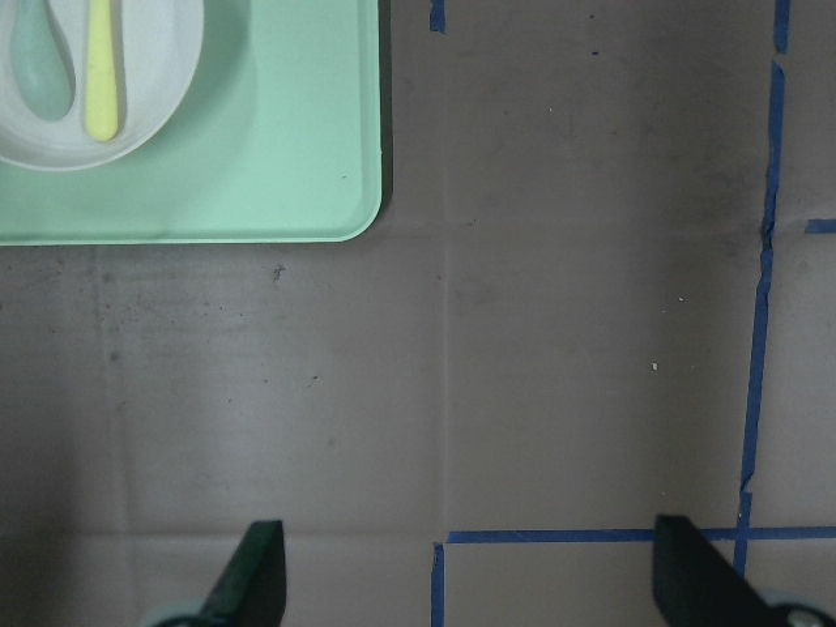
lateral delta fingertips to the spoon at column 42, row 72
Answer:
10.7 inches left
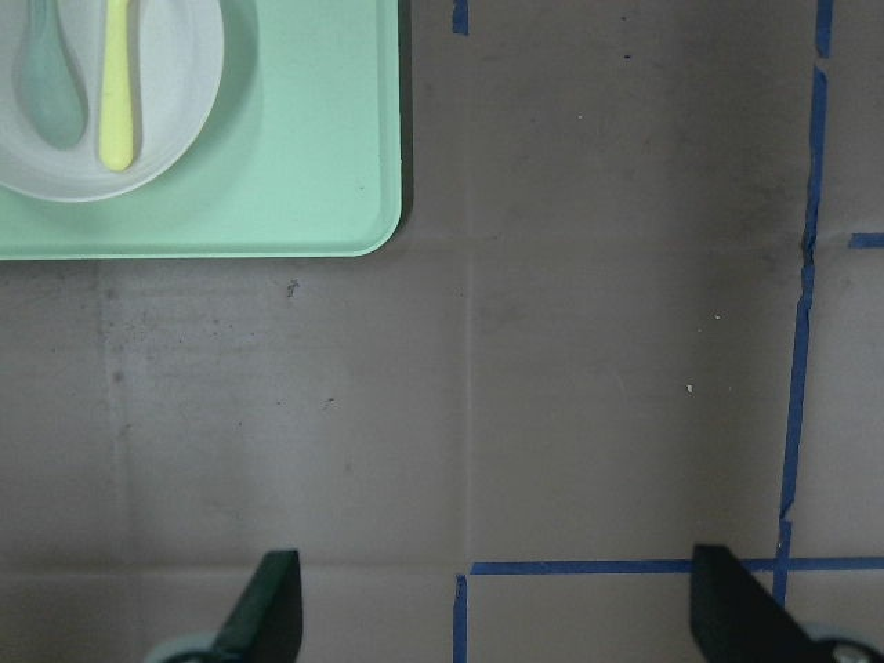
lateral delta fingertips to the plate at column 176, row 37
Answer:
7.3 inches left
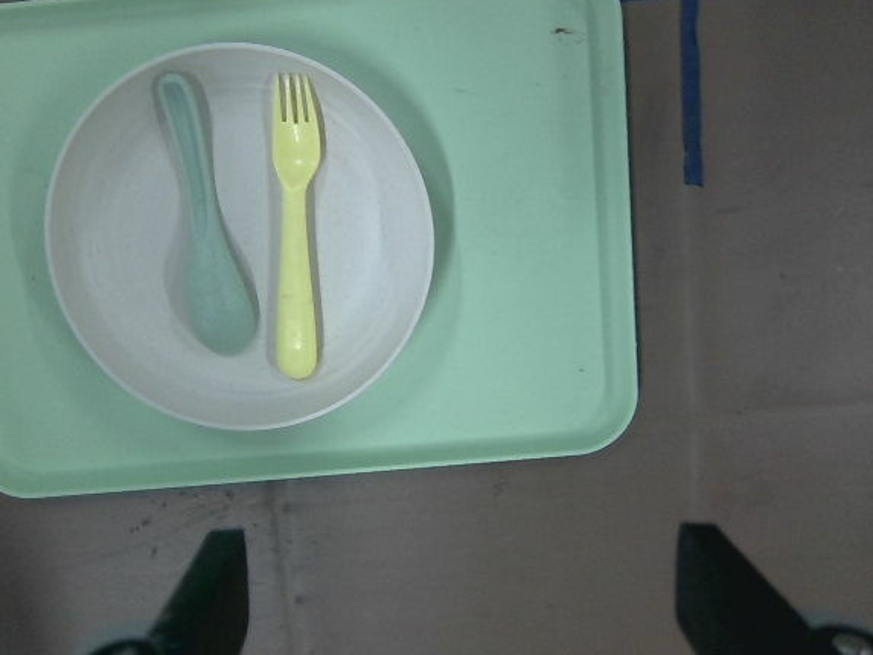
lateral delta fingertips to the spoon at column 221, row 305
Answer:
4.5 inches left
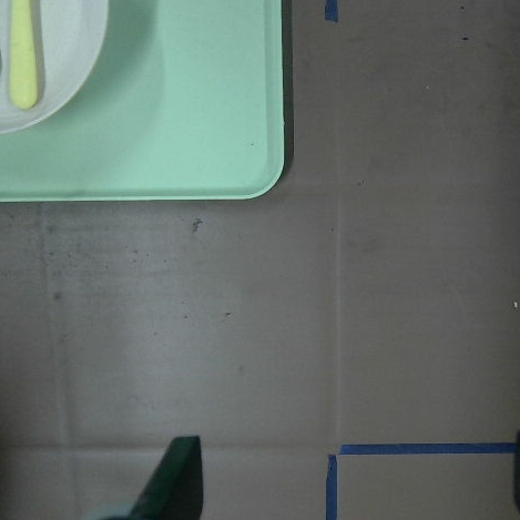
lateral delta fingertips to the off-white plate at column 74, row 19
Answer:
8.1 inches left
